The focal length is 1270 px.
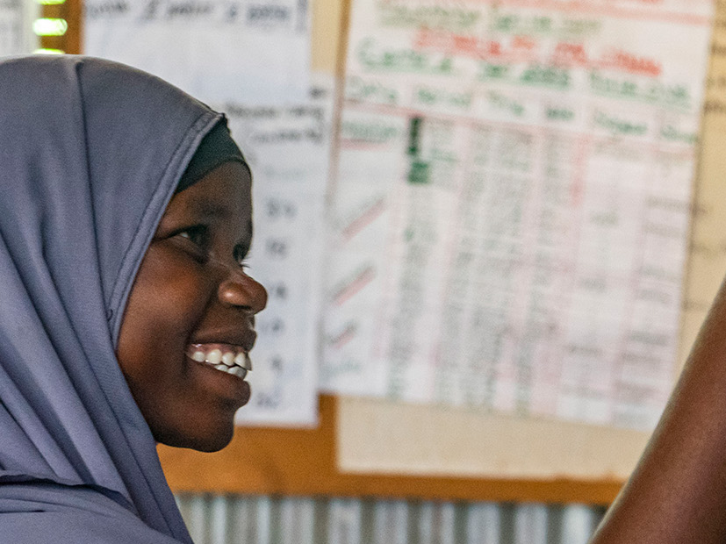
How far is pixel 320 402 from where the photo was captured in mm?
2451

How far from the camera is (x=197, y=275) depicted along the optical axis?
46.6 inches

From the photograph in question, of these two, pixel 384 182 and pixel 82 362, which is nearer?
pixel 82 362

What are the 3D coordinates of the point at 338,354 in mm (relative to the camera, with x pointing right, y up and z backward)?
(-45, -157, -2451)

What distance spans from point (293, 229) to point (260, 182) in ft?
0.36

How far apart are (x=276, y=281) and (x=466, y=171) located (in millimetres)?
418

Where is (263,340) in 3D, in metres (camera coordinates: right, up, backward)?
(-0.18, -0.13, -2.46)

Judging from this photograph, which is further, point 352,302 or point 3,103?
point 352,302

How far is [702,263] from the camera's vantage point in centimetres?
231

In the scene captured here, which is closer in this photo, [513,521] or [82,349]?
[82,349]

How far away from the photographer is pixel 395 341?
2.43 meters

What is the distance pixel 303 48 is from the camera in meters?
2.50

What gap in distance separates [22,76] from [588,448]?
1434 mm

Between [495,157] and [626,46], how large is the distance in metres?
0.32

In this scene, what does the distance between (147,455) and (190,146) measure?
0.92 ft

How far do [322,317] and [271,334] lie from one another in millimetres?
101

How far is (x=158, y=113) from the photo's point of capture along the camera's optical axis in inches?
47.3

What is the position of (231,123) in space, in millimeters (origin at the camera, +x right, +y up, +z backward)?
(-250, 287, -2566)

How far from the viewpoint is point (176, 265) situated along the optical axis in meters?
1.17

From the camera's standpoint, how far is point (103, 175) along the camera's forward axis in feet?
3.83

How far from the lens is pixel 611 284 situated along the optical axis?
2346mm
